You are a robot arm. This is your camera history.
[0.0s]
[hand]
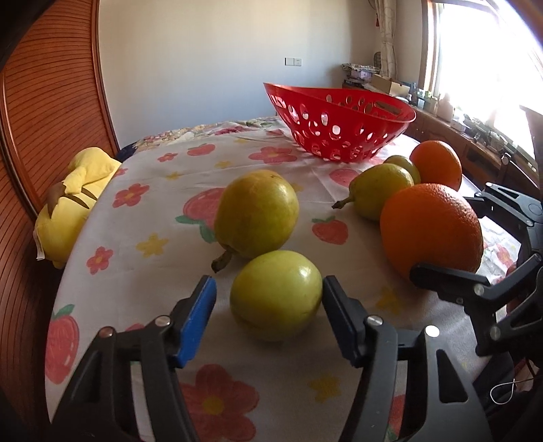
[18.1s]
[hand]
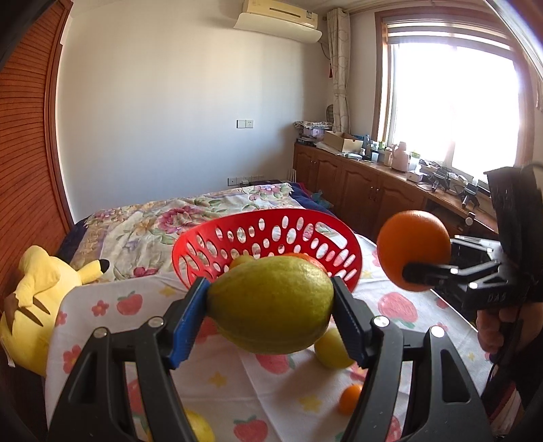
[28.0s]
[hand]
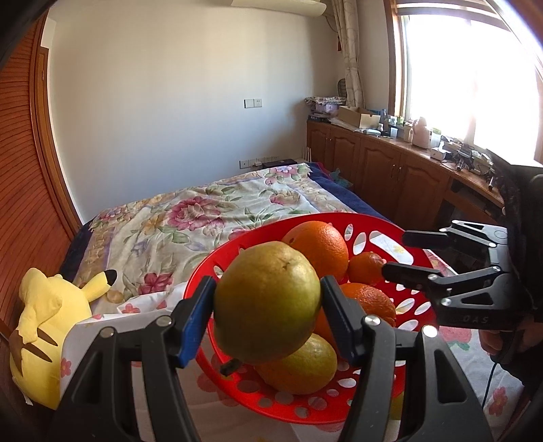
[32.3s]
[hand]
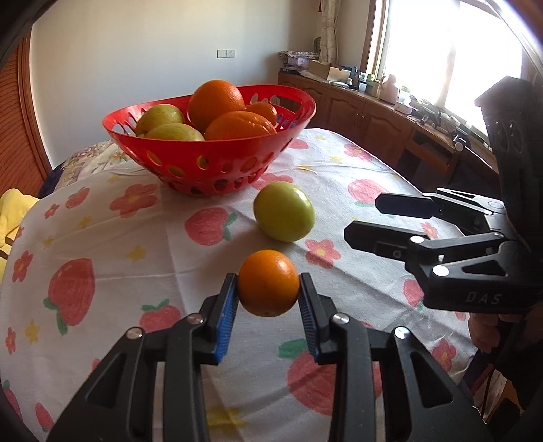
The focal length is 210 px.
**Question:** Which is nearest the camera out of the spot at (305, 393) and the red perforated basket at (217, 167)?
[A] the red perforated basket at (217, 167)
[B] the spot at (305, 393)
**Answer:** B

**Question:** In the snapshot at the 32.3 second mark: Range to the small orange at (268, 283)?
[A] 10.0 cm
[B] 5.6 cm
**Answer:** A

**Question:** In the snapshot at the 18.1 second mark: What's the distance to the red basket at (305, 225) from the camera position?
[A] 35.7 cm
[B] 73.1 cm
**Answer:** A

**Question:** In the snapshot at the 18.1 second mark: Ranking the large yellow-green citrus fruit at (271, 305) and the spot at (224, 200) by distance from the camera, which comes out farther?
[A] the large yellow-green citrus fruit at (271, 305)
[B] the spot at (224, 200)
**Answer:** B

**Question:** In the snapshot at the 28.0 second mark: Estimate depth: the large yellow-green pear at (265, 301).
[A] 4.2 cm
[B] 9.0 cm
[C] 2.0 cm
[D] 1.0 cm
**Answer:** B

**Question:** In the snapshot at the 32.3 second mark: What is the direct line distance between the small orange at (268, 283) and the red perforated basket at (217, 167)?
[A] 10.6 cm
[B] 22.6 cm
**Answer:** A

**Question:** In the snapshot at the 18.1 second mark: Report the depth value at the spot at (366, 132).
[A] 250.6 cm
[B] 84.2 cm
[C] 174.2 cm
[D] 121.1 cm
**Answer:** C

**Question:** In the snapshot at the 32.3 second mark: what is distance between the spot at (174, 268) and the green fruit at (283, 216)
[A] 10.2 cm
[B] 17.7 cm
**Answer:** A

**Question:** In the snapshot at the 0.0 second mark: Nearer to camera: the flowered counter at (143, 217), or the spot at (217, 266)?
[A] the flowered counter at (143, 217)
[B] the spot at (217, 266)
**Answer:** B

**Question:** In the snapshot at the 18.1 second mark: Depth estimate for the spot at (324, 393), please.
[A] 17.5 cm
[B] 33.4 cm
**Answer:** A

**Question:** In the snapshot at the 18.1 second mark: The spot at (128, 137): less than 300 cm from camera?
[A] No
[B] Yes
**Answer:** B

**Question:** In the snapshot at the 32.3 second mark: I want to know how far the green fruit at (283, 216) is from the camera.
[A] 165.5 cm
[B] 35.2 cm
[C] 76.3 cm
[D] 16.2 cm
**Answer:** D

